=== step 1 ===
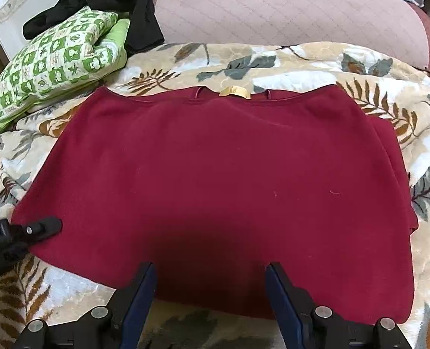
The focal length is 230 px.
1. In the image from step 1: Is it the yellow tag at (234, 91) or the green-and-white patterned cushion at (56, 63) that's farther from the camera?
the green-and-white patterned cushion
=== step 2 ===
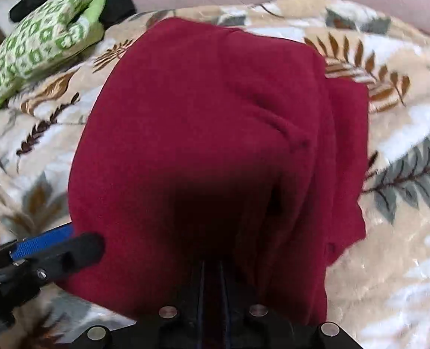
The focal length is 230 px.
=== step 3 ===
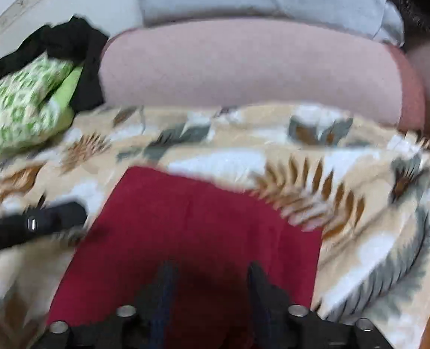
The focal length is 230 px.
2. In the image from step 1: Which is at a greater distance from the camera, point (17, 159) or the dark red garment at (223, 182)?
point (17, 159)
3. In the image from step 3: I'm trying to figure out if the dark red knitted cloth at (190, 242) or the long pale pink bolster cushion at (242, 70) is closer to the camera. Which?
the dark red knitted cloth
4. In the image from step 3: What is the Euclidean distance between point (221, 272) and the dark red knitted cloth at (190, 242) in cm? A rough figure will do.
~4 cm
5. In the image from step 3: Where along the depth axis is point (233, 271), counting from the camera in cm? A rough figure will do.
~16 cm
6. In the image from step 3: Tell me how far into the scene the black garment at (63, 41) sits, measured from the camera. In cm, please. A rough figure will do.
~41 cm
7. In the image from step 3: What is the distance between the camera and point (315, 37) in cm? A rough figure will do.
~36 cm
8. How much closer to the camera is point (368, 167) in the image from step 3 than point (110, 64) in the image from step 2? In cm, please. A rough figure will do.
4 cm
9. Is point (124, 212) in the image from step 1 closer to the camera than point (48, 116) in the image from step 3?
yes
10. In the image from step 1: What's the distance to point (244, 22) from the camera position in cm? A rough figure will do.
~39 cm
